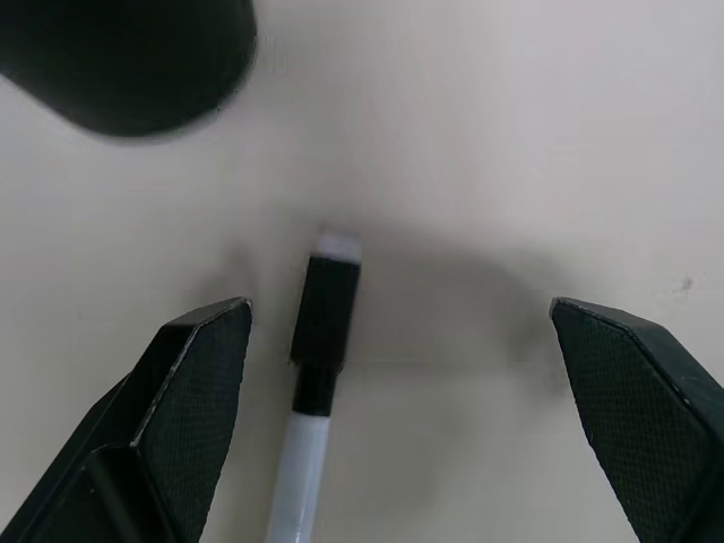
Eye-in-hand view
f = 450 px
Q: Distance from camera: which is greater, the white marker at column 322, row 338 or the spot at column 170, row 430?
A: white marker at column 322, row 338
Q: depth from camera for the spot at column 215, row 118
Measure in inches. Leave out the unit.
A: 4.8
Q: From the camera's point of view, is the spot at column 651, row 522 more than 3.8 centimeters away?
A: Yes
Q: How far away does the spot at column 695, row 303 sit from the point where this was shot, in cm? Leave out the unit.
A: 11.7
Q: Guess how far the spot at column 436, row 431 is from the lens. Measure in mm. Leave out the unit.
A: 108
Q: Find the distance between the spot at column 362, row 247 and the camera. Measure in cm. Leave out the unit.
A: 11.6
